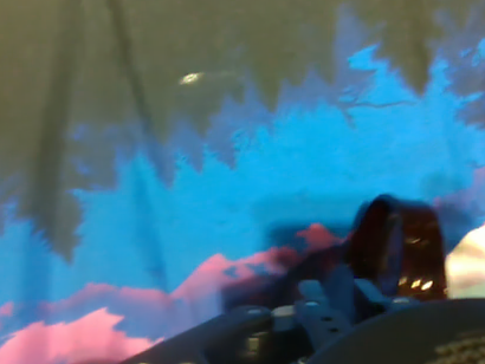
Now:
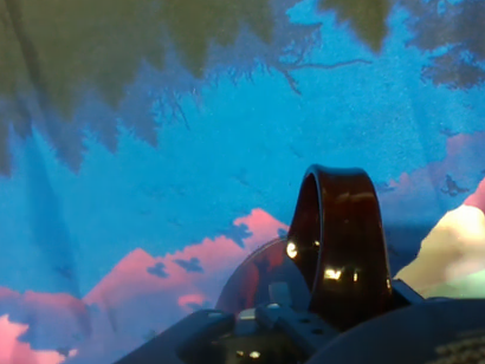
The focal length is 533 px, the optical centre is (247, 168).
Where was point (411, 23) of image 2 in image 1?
[449, 72]
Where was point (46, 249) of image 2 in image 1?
[142, 252]
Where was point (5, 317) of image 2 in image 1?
[104, 309]
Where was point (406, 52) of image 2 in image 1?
[444, 97]
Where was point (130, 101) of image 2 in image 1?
[215, 130]
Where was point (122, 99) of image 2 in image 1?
[208, 129]
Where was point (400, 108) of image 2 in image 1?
[437, 143]
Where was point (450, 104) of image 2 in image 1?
[478, 141]
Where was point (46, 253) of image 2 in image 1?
[142, 255]
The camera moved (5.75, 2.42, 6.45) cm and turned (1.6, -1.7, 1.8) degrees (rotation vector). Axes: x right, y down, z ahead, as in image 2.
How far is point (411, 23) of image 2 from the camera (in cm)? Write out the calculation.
In image 1: (449, 72)
Lens distortion: small
With the camera's turn undone = (449, 72) rotated by (-1.6, 1.7, -1.8) degrees = (463, 80)
Parallax in y = 80 − 23 = 57 px
Pixels from centre = 80 − 168 = -88 px
Depth = (focal length × move down − pixels from centre × move ahead) / parallax = (533 × 2.42 − (-88) × 6.45) / 57 = (1289.86 − (-567.6)) / 57 = 1857.46 / 57 = 32.6 cm
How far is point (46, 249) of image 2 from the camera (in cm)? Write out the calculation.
In image 1: (142, 252)
Lens distortion: small
With the camera's turn undone = (142, 252) rotated by (-1.6, 1.7, -1.8) degrees = (161, 270)
Parallax in x = 161 − 46 = 115 px
Pixels from centre = 161 − 247 = -86 px
Depth = (focal length × move right − pixels from centre × move ahead) / parallax = (533 × 5.75 − (-86) × 6.45) / 115 = (3064.75 − (-554.7)) / 115 = 3619.45 / 115 = 31.5 cm
